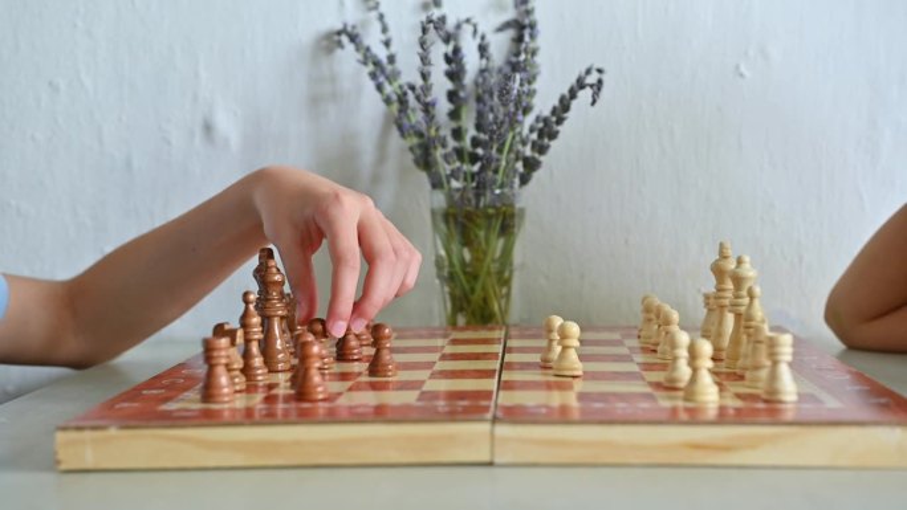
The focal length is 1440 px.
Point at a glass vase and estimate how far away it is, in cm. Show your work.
Pixel: (476, 256)
Opposite edges: (476, 200), (476, 325)
Apparent size = 325 − 200 = 125 px
Actual size ≈ 8.3 cm
Distance from the camera = focal length × actual size / apparent size = 1440 × 8.3 / 125 = 95.6 cm
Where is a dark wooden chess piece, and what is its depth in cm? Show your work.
Pixel: (275, 319)
Opposite edges: (271, 260), (277, 371)
Apparent size = √((277 − 271)² + (371 − 260)²) = 111 px
Actual size ≈ 6.1 cm
Distance from the camera = focal length × actual size / apparent size = 1440 × 6.1 / 111 = 79.1 cm
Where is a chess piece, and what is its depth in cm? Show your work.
Pixel: (722, 301)
Opposite edges: (720, 359), (724, 241)
Apparent size = √((724 − 720)² + (359 − 241)²) = 118 px
Actual size ≈ 6.7 cm
Distance from the camera = focal length × actual size / apparent size = 1440 × 6.7 / 118 = 81.8 cm
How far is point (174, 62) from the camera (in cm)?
104.4
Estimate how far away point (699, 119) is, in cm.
101.9
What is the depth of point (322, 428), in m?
0.644
